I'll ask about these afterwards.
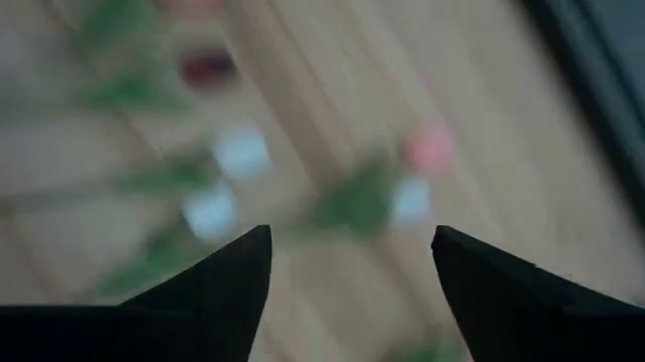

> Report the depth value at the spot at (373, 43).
30.1 centimeters.
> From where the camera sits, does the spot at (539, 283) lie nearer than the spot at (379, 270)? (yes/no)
Yes.
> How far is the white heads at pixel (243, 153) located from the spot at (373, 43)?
15.6 centimeters.
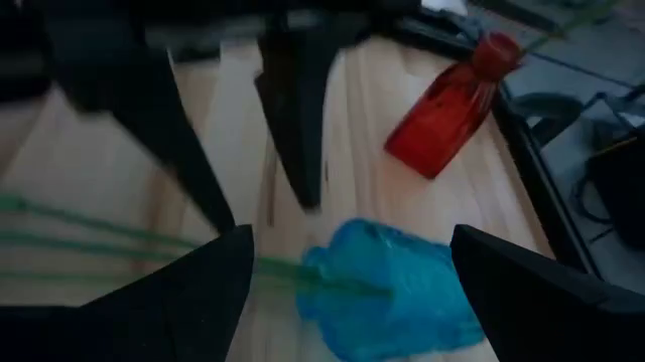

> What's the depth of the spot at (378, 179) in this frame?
25.2 centimeters.
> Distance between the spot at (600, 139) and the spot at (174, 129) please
279.1 centimeters.
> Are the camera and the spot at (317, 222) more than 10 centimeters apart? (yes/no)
Yes.
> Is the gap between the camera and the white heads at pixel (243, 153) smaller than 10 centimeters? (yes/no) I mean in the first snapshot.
No.
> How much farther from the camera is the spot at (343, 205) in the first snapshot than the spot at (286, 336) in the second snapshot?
13.2 centimeters.
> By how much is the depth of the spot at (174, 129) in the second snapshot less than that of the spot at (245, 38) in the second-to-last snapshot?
17.5 centimeters.
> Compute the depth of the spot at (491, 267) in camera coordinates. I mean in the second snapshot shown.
8.6 centimeters.
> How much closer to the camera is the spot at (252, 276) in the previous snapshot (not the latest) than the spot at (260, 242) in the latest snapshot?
11.1 centimeters.
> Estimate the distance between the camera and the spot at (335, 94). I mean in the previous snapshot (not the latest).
29.9 centimeters.
